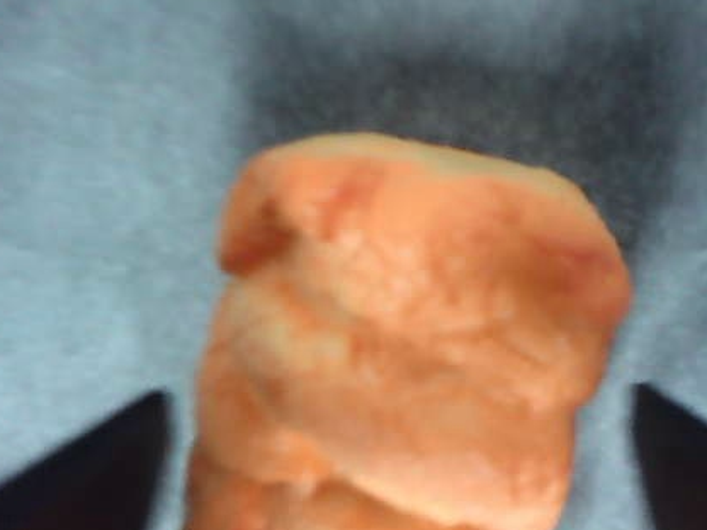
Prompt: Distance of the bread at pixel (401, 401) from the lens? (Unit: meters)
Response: 0.086 meters

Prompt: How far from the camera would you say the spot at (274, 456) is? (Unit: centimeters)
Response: 9.3 centimeters

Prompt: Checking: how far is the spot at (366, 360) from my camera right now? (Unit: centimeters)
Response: 8.7 centimeters

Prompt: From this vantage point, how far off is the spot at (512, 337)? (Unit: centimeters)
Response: 8.7 centimeters

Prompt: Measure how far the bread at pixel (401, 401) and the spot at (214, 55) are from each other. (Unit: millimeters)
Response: 74 millimeters

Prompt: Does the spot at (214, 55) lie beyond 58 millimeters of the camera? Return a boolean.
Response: true

